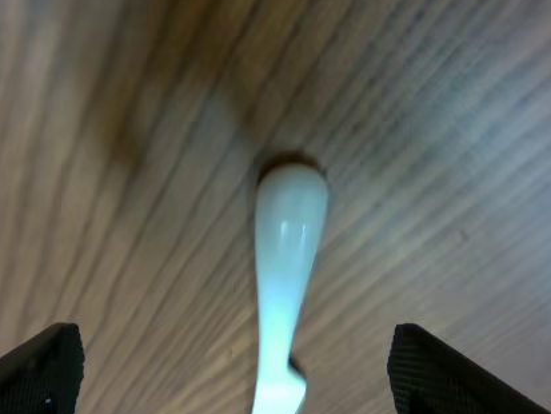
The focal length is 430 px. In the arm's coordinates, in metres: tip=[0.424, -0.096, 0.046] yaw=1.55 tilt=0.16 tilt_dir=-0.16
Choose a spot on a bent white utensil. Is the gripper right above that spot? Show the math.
Bent white utensil: at (292, 186)
Spot straight below the gripper: (232, 200)
Offset right in the picture ≈ 0.018 m
Offset up in the picture ≈ 0.009 m
Picture right, in the arm's axes = (cos(yaw), sin(yaw)) = (cos(1.55), sin(1.55)) = (0.021, 1.000)
Picture up, in the arm's axes = (-sin(yaw), cos(yaw)) = (-1.000, 0.021)
Move = offset right * picture right + offset up * picture up = 0.018 * (0.021, 1.000) + 0.009 * (-1.000, 0.021) = (-0.009, 0.018) m
Goal = tip + move = (0.424, -0.096) + (-0.009, 0.018) = (0.415, -0.078) m
Distance to move = sqrt((-0.009)^2 + 0.018^2) = 0.02012 m
Lined up (within 0.02 m)? 0.02012 >= 0.02, so no
